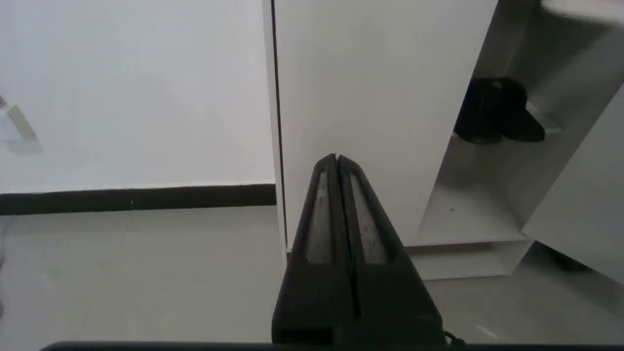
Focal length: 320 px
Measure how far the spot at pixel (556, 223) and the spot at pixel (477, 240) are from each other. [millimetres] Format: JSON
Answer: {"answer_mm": 133}
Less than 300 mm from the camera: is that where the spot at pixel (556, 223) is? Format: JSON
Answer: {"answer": false}
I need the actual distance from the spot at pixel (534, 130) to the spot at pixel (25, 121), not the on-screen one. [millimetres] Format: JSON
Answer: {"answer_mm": 973}
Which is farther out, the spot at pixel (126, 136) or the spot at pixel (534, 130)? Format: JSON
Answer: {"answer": "spot at pixel (126, 136)"}
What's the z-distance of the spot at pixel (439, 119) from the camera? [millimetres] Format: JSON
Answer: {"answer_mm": 426}
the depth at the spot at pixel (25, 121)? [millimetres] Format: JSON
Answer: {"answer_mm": 668}
